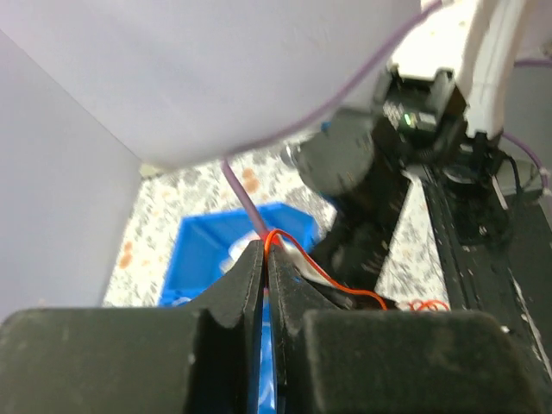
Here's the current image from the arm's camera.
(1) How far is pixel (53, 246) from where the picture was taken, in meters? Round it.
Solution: 0.70m
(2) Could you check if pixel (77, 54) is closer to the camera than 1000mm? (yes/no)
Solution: yes
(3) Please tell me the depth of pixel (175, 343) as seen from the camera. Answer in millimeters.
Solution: 35mm
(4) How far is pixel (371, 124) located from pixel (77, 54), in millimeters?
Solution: 732mm
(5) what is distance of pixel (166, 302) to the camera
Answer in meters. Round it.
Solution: 0.54m
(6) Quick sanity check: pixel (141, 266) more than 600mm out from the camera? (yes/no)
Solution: yes
